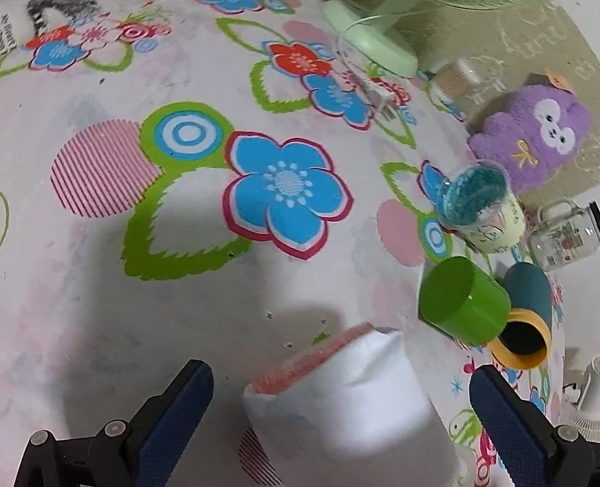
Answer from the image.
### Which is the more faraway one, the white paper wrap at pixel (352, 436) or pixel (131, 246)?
pixel (131, 246)

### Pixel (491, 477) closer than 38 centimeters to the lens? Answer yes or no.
yes

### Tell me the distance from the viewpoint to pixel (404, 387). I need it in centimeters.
9.2 centimeters

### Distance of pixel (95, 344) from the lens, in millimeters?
100 millimeters

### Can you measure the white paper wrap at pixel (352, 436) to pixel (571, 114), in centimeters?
53.5 centimeters

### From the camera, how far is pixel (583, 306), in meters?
0.509 meters

